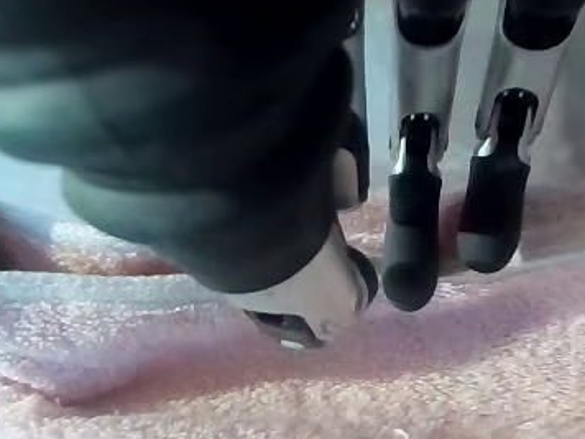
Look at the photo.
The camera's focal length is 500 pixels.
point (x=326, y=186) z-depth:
75 mm
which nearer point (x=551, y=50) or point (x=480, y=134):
Point (x=551, y=50)
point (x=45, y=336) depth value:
122 mm
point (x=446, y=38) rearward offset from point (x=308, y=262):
25 mm
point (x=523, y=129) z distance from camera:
118 mm
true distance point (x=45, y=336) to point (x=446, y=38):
115 mm
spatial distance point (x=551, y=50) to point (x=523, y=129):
22 mm
